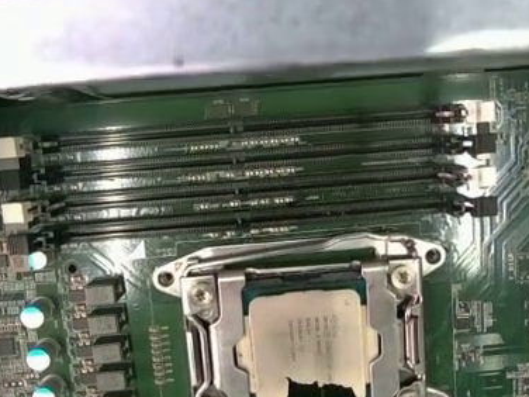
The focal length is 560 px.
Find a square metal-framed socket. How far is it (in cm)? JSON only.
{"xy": [306, 310], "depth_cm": 19.4}
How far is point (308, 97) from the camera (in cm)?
19.2
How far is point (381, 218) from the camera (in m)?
0.198
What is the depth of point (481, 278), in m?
0.204
